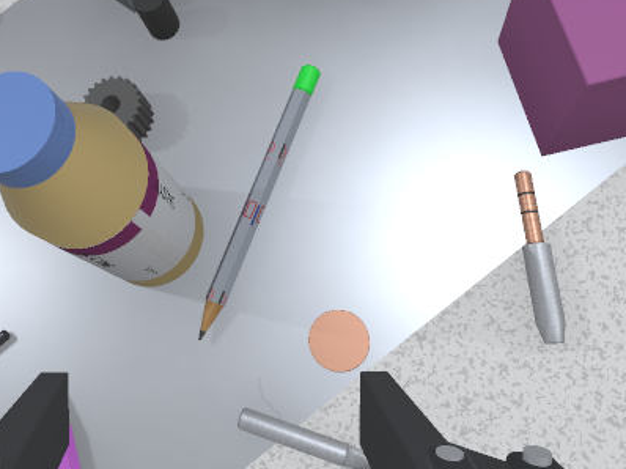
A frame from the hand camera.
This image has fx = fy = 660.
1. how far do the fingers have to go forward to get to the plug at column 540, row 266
Approx. 0.088 m
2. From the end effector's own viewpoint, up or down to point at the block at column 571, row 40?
Up
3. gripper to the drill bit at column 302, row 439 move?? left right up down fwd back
0.033 m to the right, 0.049 m down, 0.085 m forward
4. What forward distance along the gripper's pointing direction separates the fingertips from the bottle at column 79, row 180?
Approx. 0.038 m
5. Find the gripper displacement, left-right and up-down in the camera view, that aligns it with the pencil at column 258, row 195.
0.019 m to the right, 0.039 m up
